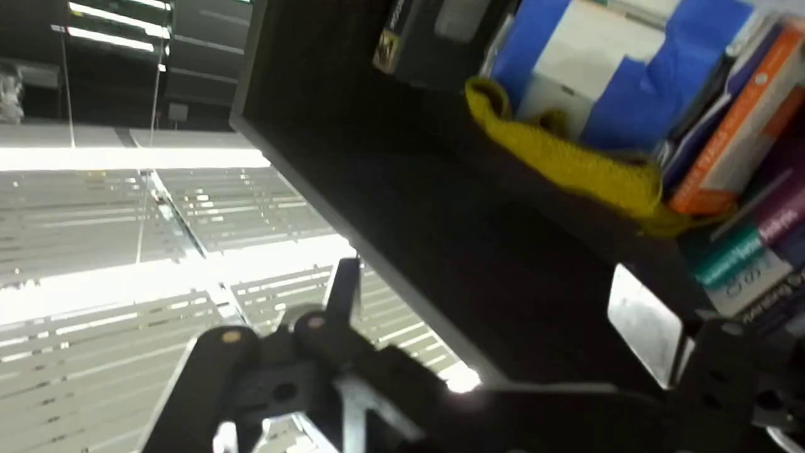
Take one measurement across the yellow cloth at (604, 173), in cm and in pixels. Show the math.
Real span ~ 24.6 cm
Endpoints: (467, 100), (690, 220)
Span in the image = sqrt((690 - 467)**2 + (220 - 100)**2) = 253 px
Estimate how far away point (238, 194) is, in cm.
512.4
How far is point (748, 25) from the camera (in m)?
0.32
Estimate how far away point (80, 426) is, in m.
2.77
